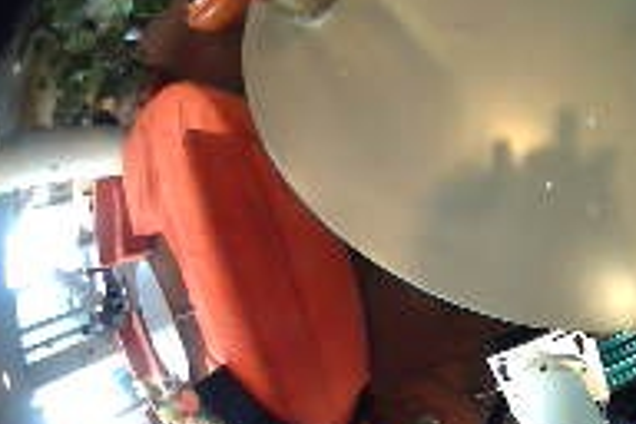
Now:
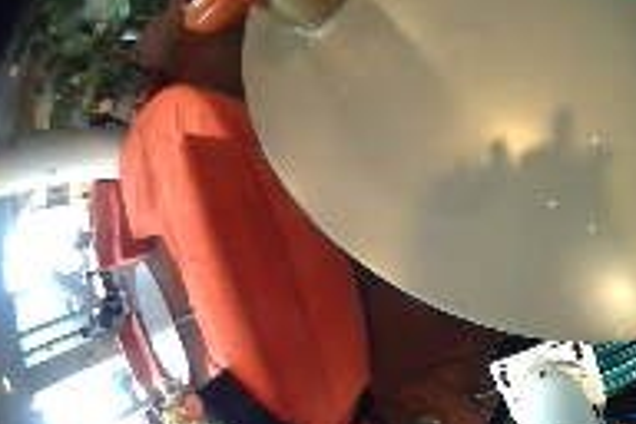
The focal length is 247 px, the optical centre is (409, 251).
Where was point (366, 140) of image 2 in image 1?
[365, 132]
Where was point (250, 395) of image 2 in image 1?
[249, 394]
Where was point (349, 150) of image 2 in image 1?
[349, 142]
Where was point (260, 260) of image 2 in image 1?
[260, 256]
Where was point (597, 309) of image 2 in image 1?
[599, 301]
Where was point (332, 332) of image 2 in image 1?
[332, 331]
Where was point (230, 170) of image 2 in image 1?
[231, 167]
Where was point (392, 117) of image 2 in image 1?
[392, 109]
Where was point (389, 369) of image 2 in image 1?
[389, 368]
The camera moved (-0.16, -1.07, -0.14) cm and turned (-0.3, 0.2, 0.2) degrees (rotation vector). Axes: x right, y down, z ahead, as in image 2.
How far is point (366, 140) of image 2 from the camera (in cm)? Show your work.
In image 1: (365, 132)
Lens distortion: too large to triangulate
Depth by eye ≈ 23.8 cm
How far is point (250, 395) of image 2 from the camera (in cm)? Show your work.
In image 1: (249, 394)
Lens distortion: too large to triangulate
Depth by eye ≈ 58.1 cm
